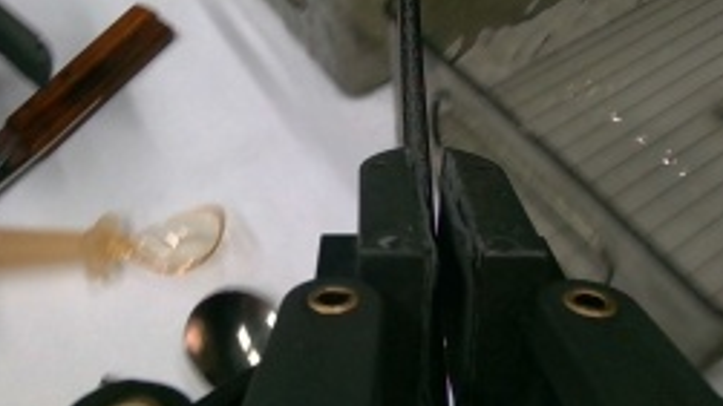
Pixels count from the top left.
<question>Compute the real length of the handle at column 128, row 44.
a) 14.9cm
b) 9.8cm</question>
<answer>b</answer>
